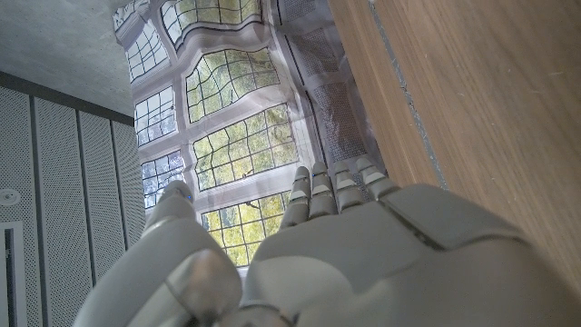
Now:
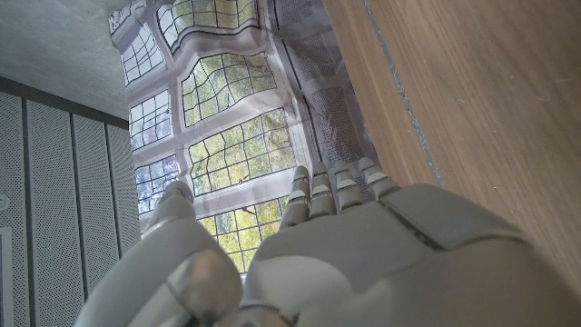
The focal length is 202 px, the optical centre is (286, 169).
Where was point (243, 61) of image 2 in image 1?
[246, 57]
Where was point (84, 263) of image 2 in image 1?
[93, 257]
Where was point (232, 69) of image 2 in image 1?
[236, 65]
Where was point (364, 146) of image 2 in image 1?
[366, 141]
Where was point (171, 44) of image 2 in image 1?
[174, 40]
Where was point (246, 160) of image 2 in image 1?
[249, 155]
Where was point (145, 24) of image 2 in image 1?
[149, 21]
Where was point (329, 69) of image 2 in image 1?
[332, 64]
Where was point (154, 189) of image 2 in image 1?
[160, 184]
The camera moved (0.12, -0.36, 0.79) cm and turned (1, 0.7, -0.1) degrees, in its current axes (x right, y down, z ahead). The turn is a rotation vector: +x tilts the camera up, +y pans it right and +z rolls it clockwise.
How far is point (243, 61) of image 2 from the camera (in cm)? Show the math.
In image 1: (246, 57)
Lens distortion: small, but non-square pixels can throw off triangulation
Depth by eye ≈ 63.3 cm
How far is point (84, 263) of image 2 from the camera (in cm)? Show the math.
In image 1: (93, 257)
Lens distortion: small, but non-square pixels can throw off triangulation
Depth by eye ≈ 109.1 cm
